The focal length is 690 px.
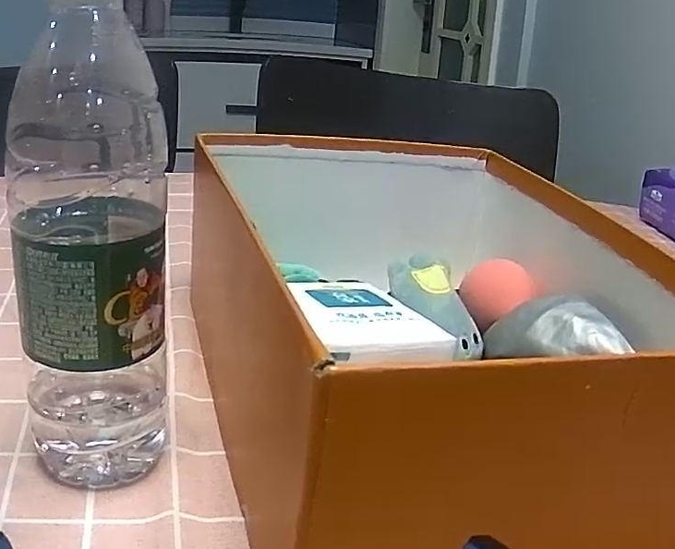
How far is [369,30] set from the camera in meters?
2.224

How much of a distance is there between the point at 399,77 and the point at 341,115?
10.5cm

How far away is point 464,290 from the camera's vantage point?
43.5 cm

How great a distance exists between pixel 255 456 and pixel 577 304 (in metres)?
0.205

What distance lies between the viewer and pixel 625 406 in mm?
209

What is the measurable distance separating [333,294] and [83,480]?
0.159 metres

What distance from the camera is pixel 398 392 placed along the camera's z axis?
185 millimetres

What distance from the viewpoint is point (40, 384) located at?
265 mm

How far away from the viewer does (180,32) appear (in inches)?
94.99

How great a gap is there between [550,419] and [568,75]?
113.4 cm

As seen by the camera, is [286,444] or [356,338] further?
[356,338]

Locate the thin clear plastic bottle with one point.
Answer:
[90,233]

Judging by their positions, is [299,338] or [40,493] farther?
[40,493]

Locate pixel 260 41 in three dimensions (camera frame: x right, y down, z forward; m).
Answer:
(-0.234, -0.776, 2.197)

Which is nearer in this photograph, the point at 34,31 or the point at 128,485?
the point at 128,485

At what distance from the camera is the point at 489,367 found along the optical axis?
0.621 ft

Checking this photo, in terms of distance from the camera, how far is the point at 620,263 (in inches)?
14.10

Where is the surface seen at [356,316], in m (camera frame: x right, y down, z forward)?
(0.010, 0.021, 0.342)
